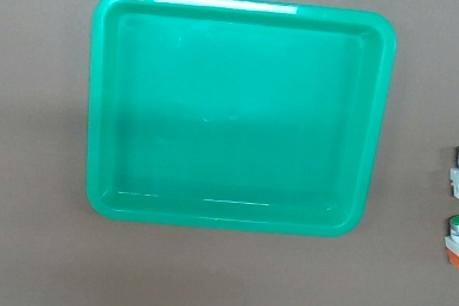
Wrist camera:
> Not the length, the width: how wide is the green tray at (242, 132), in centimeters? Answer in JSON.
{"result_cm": 33.2}
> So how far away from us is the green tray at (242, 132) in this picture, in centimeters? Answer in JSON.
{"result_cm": 55.4}
